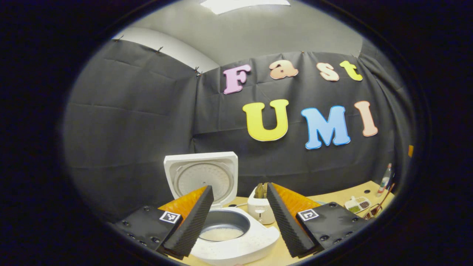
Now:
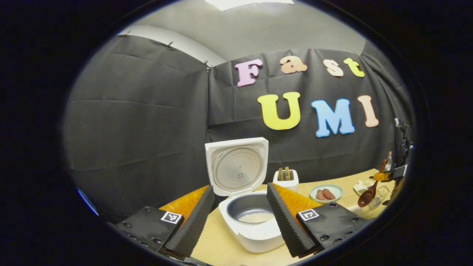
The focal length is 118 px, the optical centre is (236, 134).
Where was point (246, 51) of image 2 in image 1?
[239, 56]
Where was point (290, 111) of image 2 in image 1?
[277, 120]
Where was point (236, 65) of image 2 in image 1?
[225, 72]
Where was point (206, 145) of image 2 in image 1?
[166, 157]
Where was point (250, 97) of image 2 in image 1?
[236, 105]
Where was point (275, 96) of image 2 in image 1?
[261, 105]
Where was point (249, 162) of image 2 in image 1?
[215, 178]
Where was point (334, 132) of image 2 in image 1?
[327, 143]
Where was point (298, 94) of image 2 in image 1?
[286, 102]
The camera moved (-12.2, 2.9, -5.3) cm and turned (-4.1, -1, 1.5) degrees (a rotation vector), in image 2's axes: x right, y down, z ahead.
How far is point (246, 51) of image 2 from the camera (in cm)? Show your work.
In image 1: (239, 56)
Lens distortion: too large to triangulate
Estimated depth ≈ 217.4 cm
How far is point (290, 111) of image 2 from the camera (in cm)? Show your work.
In image 1: (277, 120)
Lens distortion: too large to triangulate
Estimated depth ≈ 84.3 cm
